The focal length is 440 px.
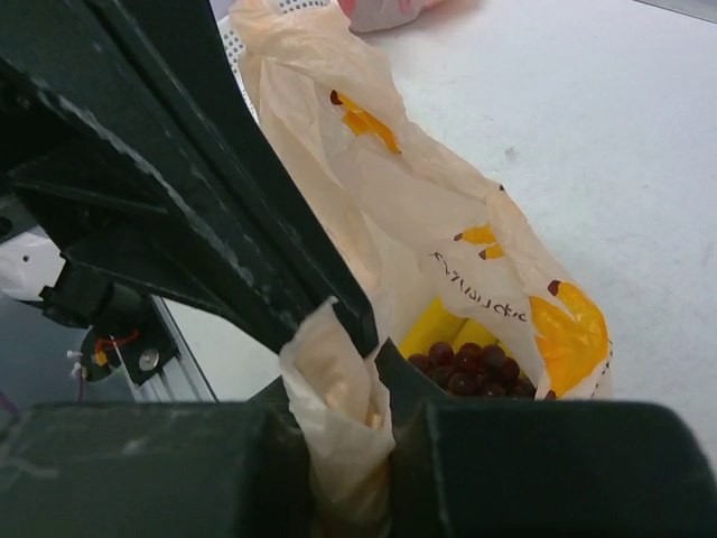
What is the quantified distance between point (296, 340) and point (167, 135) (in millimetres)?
36

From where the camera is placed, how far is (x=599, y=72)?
1.686 feet

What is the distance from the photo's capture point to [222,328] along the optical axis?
54.8 cm

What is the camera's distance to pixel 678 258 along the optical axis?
1.302 feet

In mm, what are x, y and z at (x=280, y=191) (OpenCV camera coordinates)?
(-12, -12, 71)

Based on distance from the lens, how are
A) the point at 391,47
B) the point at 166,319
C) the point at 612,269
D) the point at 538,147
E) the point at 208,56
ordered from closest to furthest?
1. the point at 208,56
2. the point at 612,269
3. the point at 538,147
4. the point at 166,319
5. the point at 391,47

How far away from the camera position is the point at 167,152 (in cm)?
6.5

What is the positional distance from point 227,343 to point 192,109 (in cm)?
49.9

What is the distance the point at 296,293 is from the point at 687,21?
2.128 feet

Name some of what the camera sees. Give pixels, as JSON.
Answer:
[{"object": "fake fruits", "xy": [465, 364]}]

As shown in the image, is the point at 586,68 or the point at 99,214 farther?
the point at 586,68

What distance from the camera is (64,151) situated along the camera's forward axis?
0.303ft

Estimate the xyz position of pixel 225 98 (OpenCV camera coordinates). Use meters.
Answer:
(-0.021, -0.027, 0.070)

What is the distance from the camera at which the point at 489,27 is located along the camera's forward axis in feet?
2.011

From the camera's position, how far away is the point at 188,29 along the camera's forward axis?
0.070 m

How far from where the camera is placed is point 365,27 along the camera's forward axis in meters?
0.673

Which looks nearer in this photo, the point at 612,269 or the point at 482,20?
the point at 612,269
